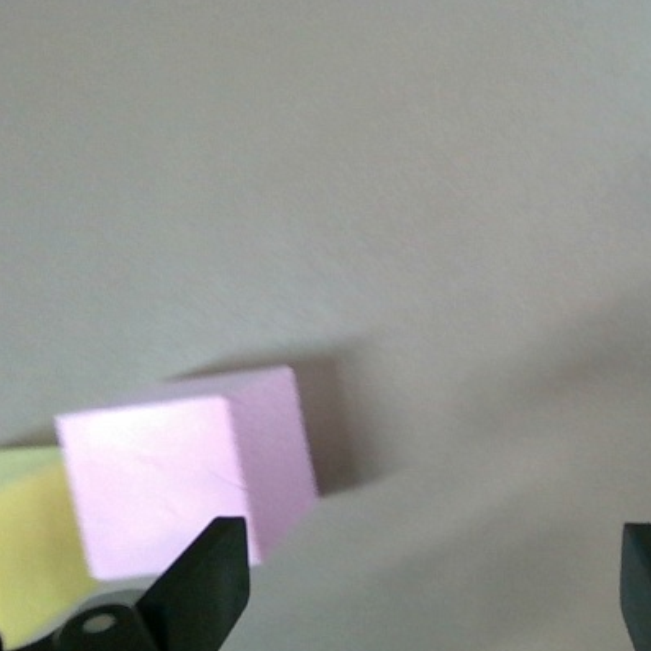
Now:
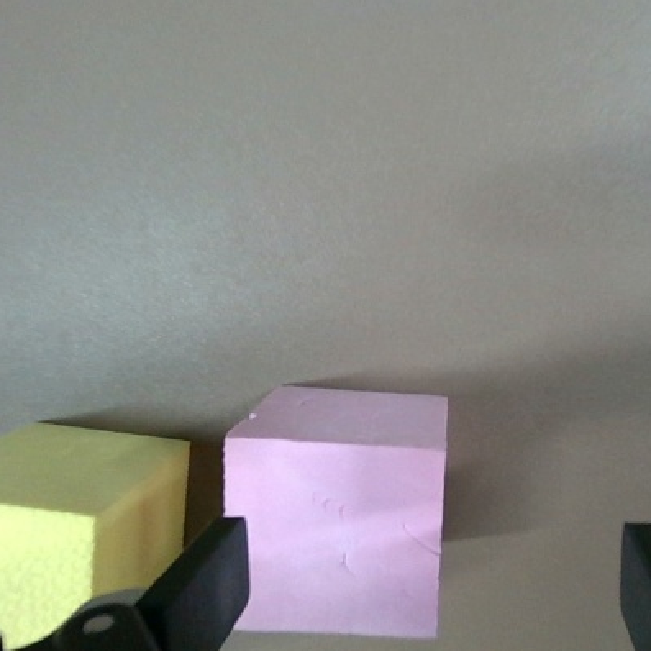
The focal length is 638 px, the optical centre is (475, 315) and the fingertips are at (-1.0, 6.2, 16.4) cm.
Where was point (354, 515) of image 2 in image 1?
[168, 465]
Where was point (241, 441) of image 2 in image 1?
[72, 418]
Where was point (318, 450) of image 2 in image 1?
[132, 415]
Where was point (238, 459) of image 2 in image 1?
[72, 434]
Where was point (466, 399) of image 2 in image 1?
[313, 366]
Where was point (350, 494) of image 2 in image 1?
[161, 447]
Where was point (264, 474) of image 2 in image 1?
[93, 443]
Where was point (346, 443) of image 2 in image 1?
[150, 405]
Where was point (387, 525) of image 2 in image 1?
[194, 468]
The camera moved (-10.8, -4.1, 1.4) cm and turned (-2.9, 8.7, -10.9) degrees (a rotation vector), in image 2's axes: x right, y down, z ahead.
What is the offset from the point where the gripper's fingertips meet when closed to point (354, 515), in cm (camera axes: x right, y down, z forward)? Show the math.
Match in image 1: (168, 465)
Lens distortion: small
Without the rotation = (168, 465) rotated by (2.9, -8.7, 10.9) degrees = (19, 369)
Shift in x = 19 - 354 = -335 px
Pixels from centre = 19 - 475 = -456 px
Depth = (focal length · move right - pixels from centre · move ahead) / shift = (638 · (-10.8) - (-456) · 1.4) / (-335) = (-6890.4 - (-638.4)) / (-335) = -6252 / (-335) = 18.7 cm
Right of the camera = (x - centre x) · depth / focal length = (354 - 475) · 18.7 / 638 = -3.5 cm
Down from the camera = (y - centre y) · depth / focal length = (515 - 315) · 18.7 / 638 = 5.9 cm
Offset = (right, down, depth) - fingertips = (-3.5, 5.9, 18.7) - (-1.0, 6.2, 16.4) = (-2.5, -0.3, 2.3) cm
Between the fingers? no
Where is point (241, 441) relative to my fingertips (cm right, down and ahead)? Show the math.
Match in image 1: (72, 418)
Lens distortion: small
Without the rotation = (72, 418) rotated by (2.9, -8.7, 10.9) degrees = (-88, 299)
Shift in x = -88 - 241 = -329 px
Pixels from centre = -88 - 475 = -563 px
Depth = (focal length · move right - pixels from centre · move ahead) / shift = (638 · (-10.8) - (-563) · 1.4) / (-329) = (-6890.4 - (-788.2)) / (-329) = -6102.2 / (-329) = 18.5 cm
Right of the camera = (x - centre x) · depth / focal length = (241 - 475) · 18.5 / 638 = -6.8 cm
Down from the camera = (y - centre y) · depth / focal length = (441 - 315) · 18.5 / 638 = 3.7 cm
Offset = (right, down, depth) - fingertips = (-6.8, 3.7, 18.5) - (-1.0, 6.2, 16.4) = (-5.8, -2.5, 2.1) cm
Between the fingers? no
